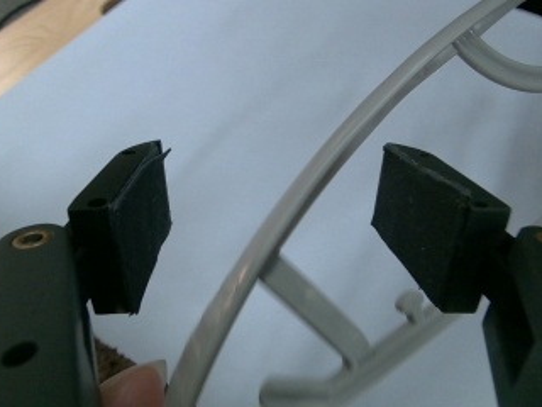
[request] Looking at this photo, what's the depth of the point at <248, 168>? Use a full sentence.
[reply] The point at <248, 168> lies at roughly 0.319 m from the camera.
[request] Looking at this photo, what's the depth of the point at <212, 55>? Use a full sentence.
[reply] The point at <212, 55> lies at roughly 0.382 m from the camera.
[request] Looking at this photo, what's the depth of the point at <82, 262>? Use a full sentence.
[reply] The point at <82, 262> lies at roughly 0.074 m from the camera.
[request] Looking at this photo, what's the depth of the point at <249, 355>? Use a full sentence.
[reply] The point at <249, 355> lies at roughly 0.249 m from the camera.
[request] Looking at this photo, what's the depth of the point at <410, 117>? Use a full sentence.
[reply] The point at <410, 117> lies at roughly 0.366 m from the camera.
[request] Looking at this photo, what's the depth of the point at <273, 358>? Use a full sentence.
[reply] The point at <273, 358> lies at roughly 0.250 m from the camera.
